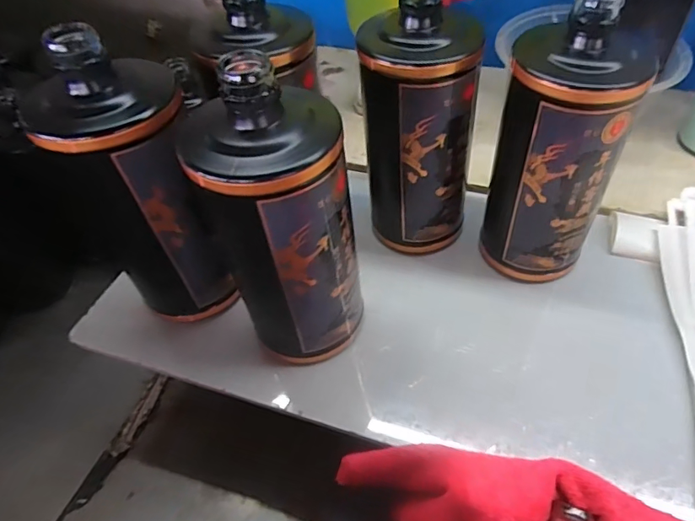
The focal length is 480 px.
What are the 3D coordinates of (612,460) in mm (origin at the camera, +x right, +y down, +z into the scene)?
(160, 121, 275)

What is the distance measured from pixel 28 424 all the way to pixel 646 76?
0.574 meters

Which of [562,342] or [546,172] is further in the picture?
[562,342]

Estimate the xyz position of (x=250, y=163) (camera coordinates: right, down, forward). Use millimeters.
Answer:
(-44, -44, 219)

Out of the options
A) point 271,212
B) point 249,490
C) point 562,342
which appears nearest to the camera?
point 271,212

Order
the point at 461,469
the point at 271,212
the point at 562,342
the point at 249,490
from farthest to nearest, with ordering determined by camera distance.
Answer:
the point at 249,490
the point at 562,342
the point at 461,469
the point at 271,212

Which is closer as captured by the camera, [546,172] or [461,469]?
[461,469]

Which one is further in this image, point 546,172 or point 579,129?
point 546,172

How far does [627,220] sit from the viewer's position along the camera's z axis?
1.222 feet

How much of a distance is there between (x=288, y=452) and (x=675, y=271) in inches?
13.51

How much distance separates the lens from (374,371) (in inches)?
12.92

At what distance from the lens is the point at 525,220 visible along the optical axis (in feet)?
1.051

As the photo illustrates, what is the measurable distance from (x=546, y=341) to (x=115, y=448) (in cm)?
37.9

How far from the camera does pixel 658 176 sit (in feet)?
1.355

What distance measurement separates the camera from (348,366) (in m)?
0.330

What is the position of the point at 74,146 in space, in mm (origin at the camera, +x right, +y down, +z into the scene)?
(-137, -58, 253)

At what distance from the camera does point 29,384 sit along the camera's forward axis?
19.59 inches

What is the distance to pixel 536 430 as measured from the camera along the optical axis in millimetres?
292

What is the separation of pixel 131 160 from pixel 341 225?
0.117 metres

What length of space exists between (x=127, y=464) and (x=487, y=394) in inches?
12.57

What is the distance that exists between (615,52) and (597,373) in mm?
205

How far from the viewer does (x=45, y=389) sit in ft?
1.613

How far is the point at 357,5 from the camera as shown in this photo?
415mm
